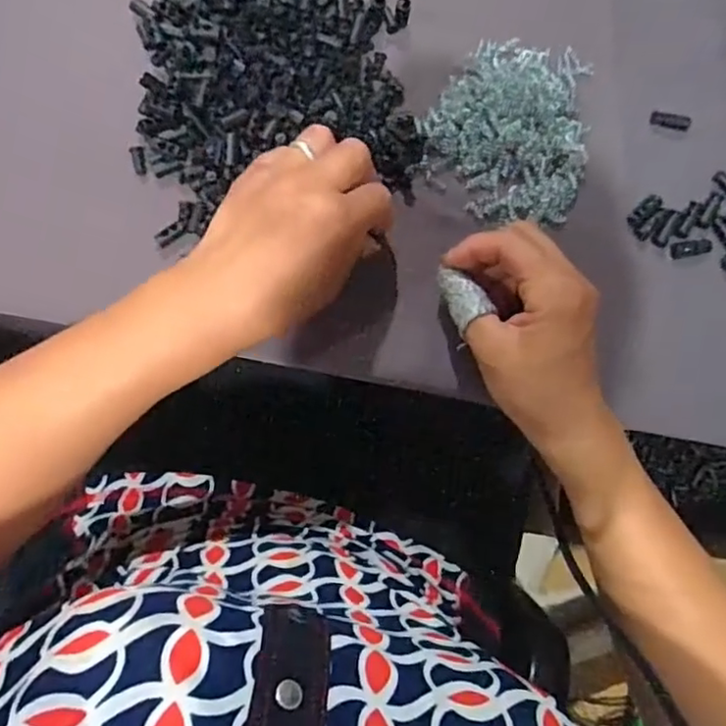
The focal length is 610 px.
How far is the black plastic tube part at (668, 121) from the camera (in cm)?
40.4
